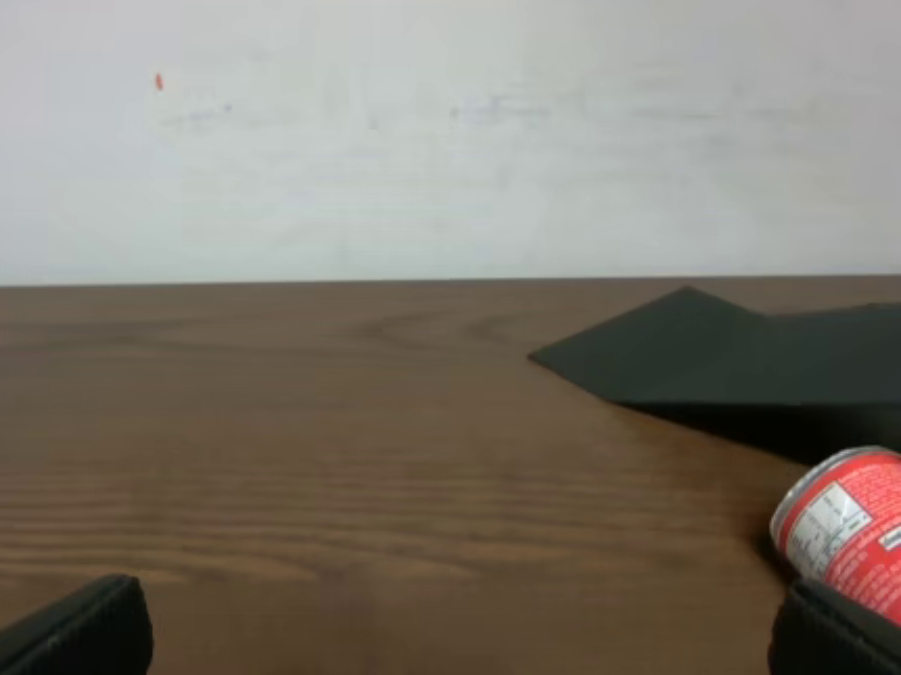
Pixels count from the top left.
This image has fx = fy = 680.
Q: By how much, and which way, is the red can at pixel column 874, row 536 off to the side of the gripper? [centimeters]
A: Close to 16.5 centimeters to the right.
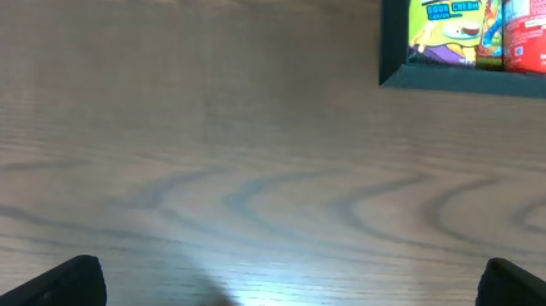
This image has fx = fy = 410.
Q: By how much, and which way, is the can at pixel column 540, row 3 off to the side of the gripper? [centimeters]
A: Close to 25.0 centimeters to the right.
